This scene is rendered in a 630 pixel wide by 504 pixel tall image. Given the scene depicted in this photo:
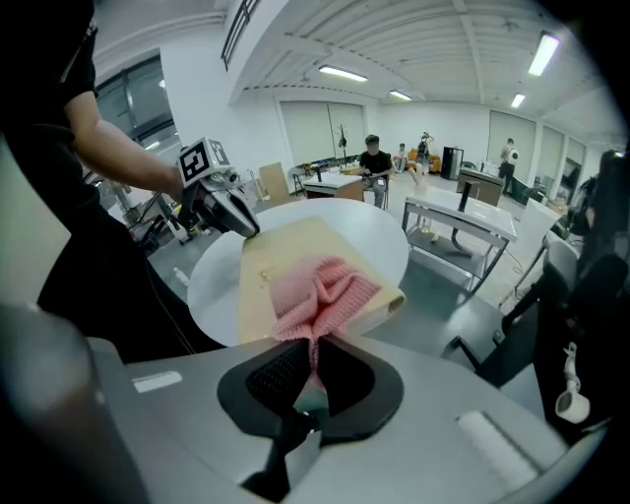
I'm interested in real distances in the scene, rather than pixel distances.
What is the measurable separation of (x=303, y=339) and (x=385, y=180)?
2.57m

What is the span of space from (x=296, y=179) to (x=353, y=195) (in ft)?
9.38

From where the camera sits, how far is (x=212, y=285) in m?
0.27

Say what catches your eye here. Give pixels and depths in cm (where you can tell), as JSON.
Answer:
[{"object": "book", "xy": [286, 265]}, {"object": "cloth", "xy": [320, 301], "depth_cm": 10.0}]

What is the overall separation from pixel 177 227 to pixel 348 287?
3.66 meters

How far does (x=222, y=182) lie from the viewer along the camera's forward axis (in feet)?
0.75

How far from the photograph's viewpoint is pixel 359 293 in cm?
9.6

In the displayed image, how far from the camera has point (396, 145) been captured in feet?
14.71

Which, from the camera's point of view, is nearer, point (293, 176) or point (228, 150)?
point (228, 150)

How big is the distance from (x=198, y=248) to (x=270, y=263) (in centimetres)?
291.7

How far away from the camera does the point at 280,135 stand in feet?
10.39

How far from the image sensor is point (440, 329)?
0.69 meters

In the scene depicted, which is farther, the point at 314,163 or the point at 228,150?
the point at 314,163

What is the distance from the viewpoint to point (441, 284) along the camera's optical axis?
917 mm

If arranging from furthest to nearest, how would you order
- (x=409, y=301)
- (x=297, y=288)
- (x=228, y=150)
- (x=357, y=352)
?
(x=228, y=150) > (x=409, y=301) > (x=297, y=288) > (x=357, y=352)

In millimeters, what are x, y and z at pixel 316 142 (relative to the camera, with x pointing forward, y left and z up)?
(3895, -86, 3475)

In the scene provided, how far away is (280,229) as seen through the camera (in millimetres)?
272

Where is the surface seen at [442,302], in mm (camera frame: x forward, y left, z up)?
(813, -889, -323)
